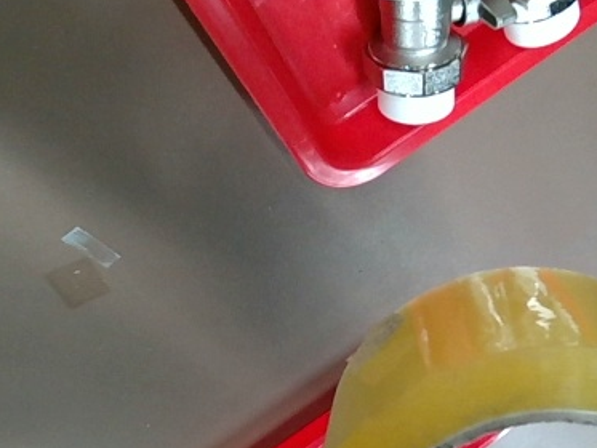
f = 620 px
Comparing how far the surface at <18, 383> and the tape at <557, 356> are from the camera, the farther is the surface at <18, 383>.
Comparing how far the surface at <365, 58> and the surface at <325, 189> are from the camera, the farther is the surface at <325, 189>.
Comparing how far the surface at <74, 212> and the surface at <583, 77> are from the camera, the farther is the surface at <583, 77>.
Comparing how far the surface at <276, 415> and the surface at <112, 148> are from the camera, the farther is the surface at <276, 415>.
Straight-line distance, the surface at <112, 148> to the tape at <557, 356>: 25.1 centimeters.
Taking depth into account, the surface at <365, 58> and the surface at <325, 189> are 9.3 centimeters apart.
